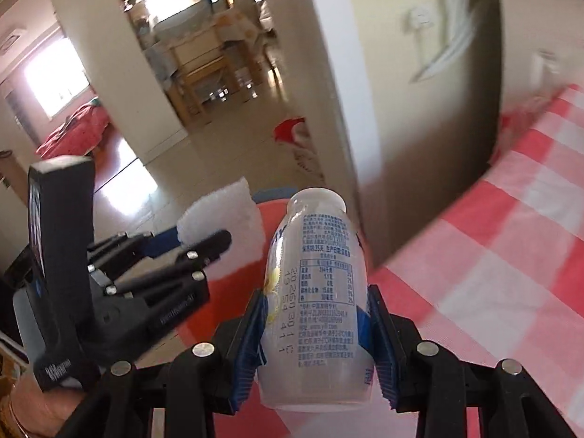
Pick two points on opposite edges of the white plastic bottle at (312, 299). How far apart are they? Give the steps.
Physical span ≈ 3.7 cm
Edge pixels: (265, 296), (366, 304)
Span in the image = √((366 - 265)² + (304 - 296)²) = 101 px
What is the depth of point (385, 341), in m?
0.082
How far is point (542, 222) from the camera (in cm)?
16.7
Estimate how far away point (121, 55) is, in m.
1.393
